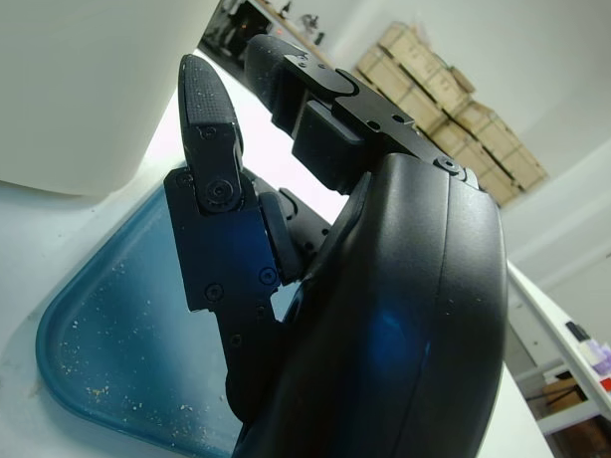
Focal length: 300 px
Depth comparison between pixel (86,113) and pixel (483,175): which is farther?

Pixel (483,175).

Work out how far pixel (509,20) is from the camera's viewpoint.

287 cm.

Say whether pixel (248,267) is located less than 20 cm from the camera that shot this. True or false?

True.

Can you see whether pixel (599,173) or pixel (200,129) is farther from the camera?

Pixel (599,173).

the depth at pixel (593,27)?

271 cm.

